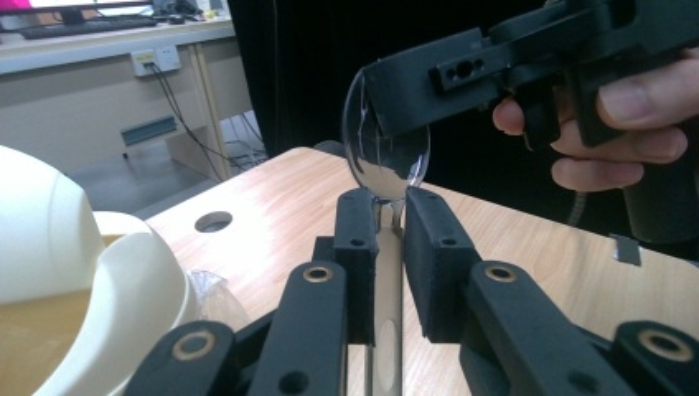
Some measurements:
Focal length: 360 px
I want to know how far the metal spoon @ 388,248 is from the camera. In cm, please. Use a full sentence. In camera coordinates, the metal spoon @ 388,248 has a depth of 11.0 centimeters.
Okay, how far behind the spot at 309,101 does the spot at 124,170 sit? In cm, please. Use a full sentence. The depth gap between the spot at 309,101 and the farther spot at 124,170 is 46.5 centimeters.
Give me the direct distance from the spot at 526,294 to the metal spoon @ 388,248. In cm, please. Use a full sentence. distance from the spot at 526,294 to the metal spoon @ 388,248 is roughly 5.0 centimeters
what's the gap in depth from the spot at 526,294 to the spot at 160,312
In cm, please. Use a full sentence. The spot at 160,312 sits deeper in the scene than the spot at 526,294, by 10.3 centimeters.
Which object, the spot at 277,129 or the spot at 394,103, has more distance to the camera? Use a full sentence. When the spot at 277,129 and the spot at 394,103 are compared by camera distance, the farther is the spot at 277,129.
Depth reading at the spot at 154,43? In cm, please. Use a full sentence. The spot at 154,43 appears at a camera distance of 137.6 centimeters.
